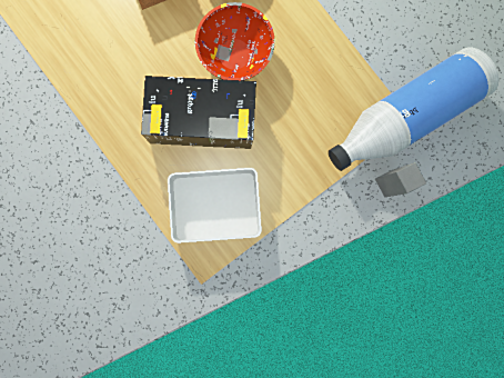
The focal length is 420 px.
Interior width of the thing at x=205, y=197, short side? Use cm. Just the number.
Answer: 8.0
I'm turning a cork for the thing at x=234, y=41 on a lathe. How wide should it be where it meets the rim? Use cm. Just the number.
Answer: 9.1
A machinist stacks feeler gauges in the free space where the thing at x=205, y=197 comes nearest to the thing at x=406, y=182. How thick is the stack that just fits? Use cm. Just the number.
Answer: 15.4
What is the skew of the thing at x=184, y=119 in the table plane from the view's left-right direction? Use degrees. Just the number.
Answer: 3
